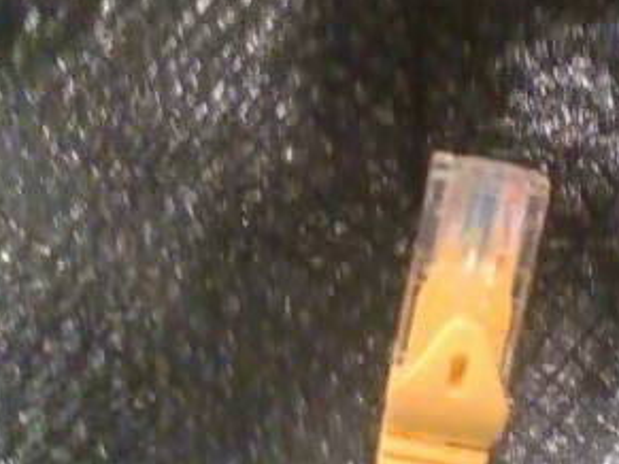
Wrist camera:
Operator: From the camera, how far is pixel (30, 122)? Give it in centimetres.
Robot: ~39.3 cm.
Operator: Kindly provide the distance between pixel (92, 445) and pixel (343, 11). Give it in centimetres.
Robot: ~14.6 cm.
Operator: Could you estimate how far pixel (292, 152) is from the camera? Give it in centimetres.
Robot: ~38.0 cm.
